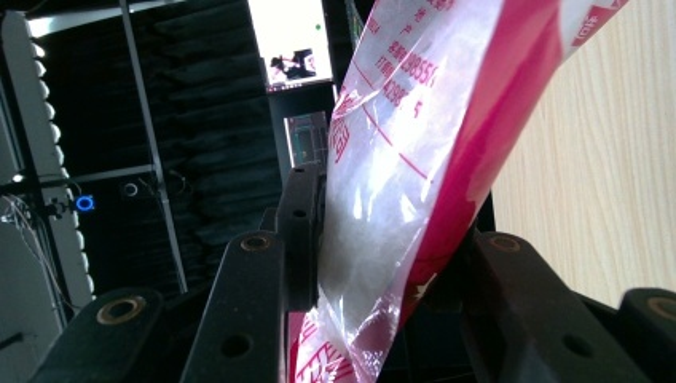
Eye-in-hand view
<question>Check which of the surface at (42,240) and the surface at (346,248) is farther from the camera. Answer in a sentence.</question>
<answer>Given the surface at (42,240) and the surface at (346,248), the farther one from the lens is the surface at (42,240).</answer>
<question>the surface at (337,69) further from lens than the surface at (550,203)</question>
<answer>yes</answer>
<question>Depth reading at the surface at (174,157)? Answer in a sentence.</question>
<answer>The camera sees the surface at (174,157) at a depth of 3.4 m.</answer>
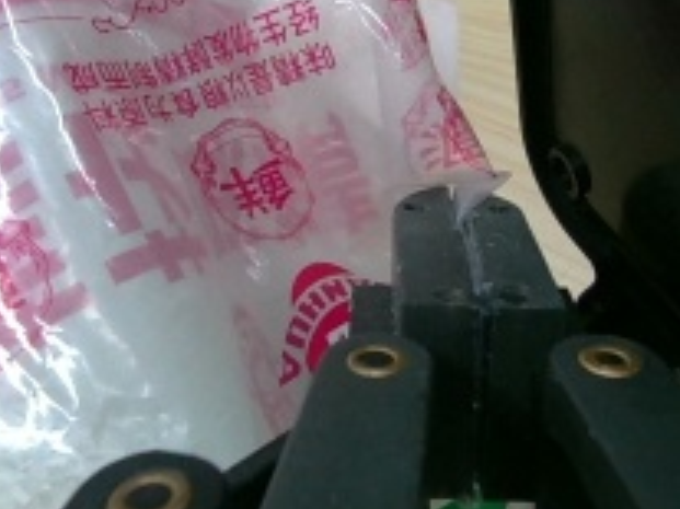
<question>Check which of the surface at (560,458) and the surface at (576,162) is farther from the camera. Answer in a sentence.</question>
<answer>Given the surface at (560,458) and the surface at (576,162), the farther one from the lens is the surface at (576,162).</answer>
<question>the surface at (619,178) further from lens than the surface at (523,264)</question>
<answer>yes</answer>
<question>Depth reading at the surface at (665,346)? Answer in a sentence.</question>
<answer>The camera sees the surface at (665,346) at a depth of 0.1 m.</answer>
